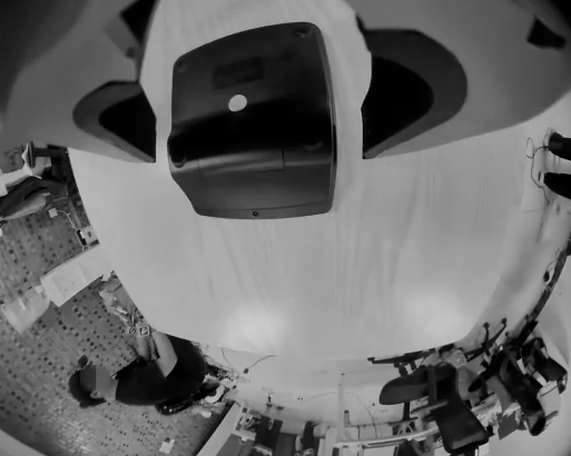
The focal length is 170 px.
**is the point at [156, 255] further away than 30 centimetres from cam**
No.

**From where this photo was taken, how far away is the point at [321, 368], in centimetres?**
Somewhere near 145 centimetres.

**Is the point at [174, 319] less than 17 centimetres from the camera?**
No.

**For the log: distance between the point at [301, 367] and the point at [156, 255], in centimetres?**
~198 centimetres

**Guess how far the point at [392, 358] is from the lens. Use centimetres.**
Estimated at 111 centimetres.

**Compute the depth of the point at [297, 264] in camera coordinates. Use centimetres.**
Maybe 17 centimetres.

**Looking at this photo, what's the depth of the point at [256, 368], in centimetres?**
I'd say 164 centimetres.

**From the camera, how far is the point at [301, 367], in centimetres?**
The point at [301, 367] sits about 149 centimetres away.

